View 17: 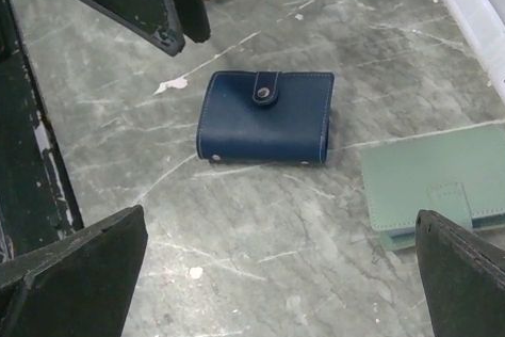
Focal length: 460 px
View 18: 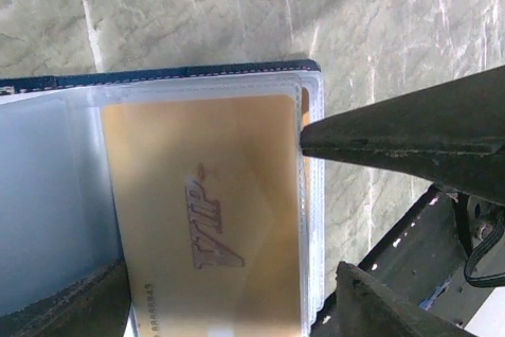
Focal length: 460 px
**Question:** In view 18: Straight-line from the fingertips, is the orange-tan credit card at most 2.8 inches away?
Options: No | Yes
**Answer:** Yes

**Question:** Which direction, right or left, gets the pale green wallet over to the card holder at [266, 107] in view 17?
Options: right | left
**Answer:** left

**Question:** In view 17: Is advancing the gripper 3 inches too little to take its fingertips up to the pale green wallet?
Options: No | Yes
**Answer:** Yes

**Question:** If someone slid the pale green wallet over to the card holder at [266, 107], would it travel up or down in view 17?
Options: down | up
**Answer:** up

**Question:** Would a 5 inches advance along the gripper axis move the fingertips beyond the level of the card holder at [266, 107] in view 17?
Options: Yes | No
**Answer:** No

